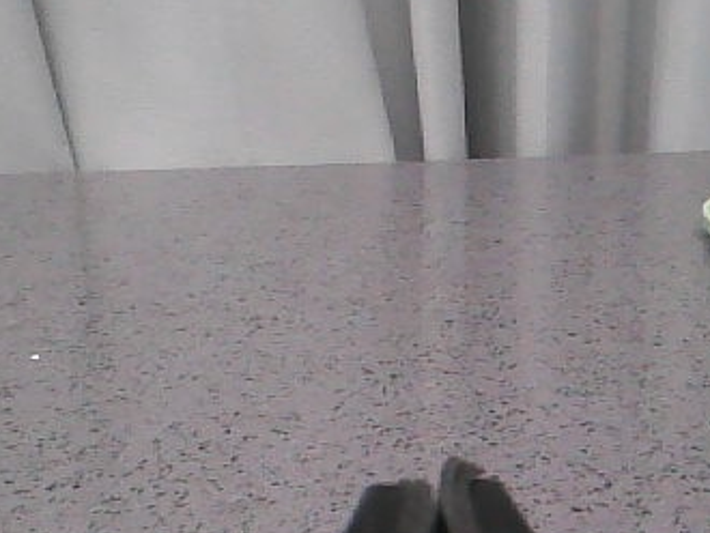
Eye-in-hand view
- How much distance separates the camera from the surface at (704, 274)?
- 438 millimeters
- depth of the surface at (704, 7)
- 613 millimeters
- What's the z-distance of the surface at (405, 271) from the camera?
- 465 millimeters
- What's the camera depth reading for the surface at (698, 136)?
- 641 millimeters
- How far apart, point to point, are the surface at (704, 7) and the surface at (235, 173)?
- 294 millimeters
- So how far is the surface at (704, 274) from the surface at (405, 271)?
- 128 millimeters
